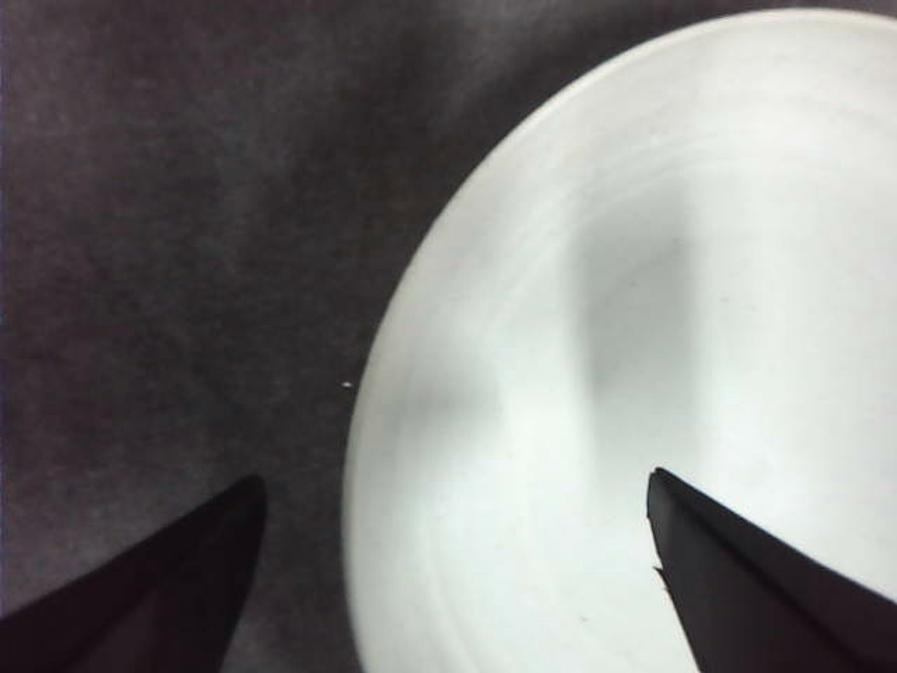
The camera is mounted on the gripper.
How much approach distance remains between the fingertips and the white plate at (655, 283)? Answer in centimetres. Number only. 4.1
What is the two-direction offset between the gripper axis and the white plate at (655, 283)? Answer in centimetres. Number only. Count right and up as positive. [4.6, 3.0]
